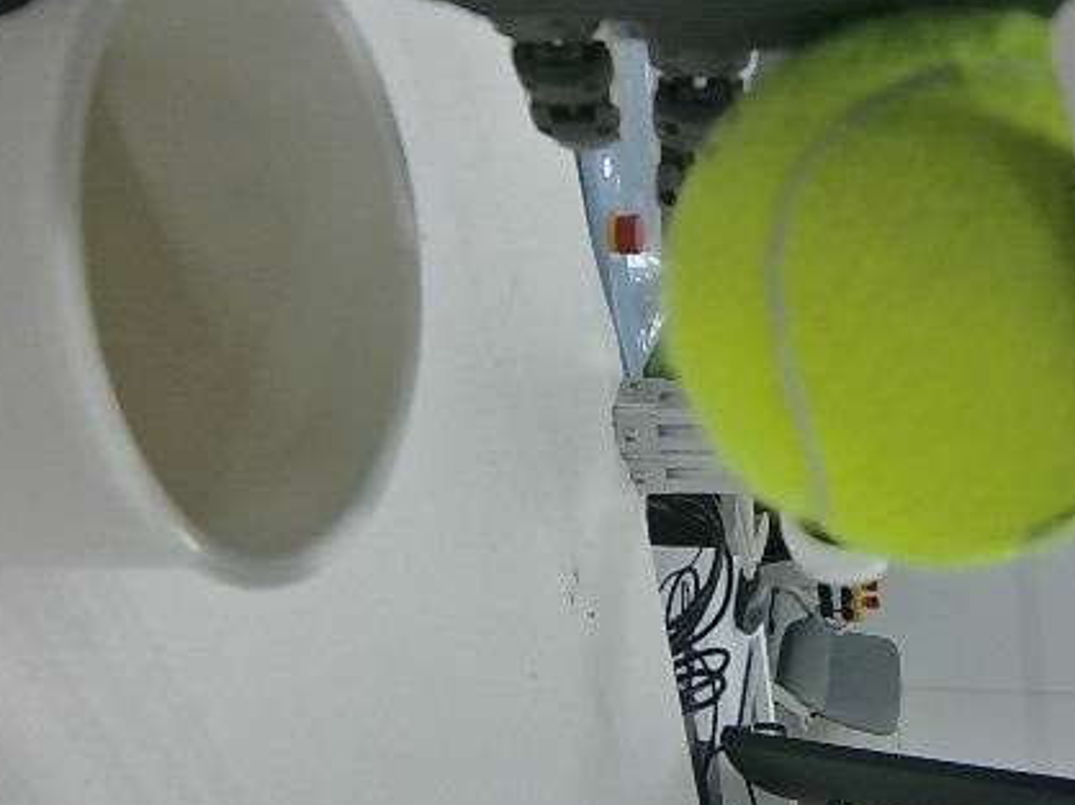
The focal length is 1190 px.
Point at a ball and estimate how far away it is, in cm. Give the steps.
Position in the image: (909, 297)
Edge pixels: (816, 45), (965, 564)
Apparent span = √((965 − 816)² + (564 − 45)²) = 540 px
Physical span ≈ 4.7 cm
Depth = focal length × physical span ÷ apparent span = 1190 × 4.7 ÷ 540 = 10.4 cm
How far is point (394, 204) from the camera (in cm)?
20.3
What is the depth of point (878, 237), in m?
0.100
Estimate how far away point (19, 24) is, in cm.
13.8
